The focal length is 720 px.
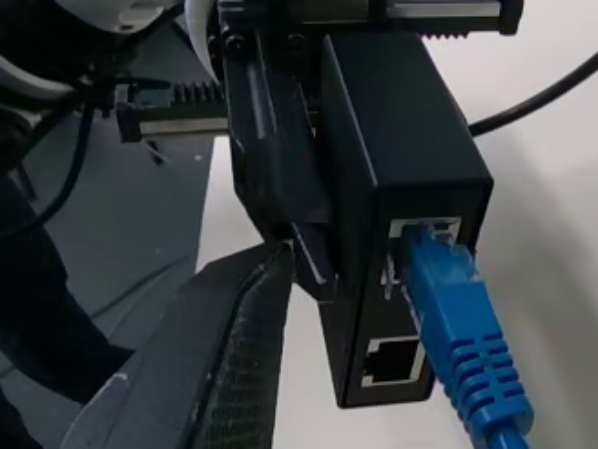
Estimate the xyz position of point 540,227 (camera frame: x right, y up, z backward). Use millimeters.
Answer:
(97, -1, -277)

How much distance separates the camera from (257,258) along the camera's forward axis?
0.306ft

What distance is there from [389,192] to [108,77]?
0.226m

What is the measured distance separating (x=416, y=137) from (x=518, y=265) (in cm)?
16.1

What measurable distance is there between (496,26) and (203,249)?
182 millimetres

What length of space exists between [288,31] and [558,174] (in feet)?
0.568

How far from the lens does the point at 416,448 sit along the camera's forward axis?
0.769 feet

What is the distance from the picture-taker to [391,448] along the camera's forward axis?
0.783 ft

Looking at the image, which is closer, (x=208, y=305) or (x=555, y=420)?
(x=208, y=305)

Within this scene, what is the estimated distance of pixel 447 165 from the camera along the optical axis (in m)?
0.120

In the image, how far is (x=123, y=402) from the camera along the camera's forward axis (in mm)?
68

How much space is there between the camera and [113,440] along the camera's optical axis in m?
0.064

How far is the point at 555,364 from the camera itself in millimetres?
233

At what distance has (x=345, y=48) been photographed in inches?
5.54

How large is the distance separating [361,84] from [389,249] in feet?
0.107

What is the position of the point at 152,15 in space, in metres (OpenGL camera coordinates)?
(-0.055, 0.081, -0.284)

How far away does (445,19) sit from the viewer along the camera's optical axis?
0.582ft

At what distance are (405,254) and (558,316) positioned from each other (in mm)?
146

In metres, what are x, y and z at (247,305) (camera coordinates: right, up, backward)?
(-0.005, -0.009, -0.080)
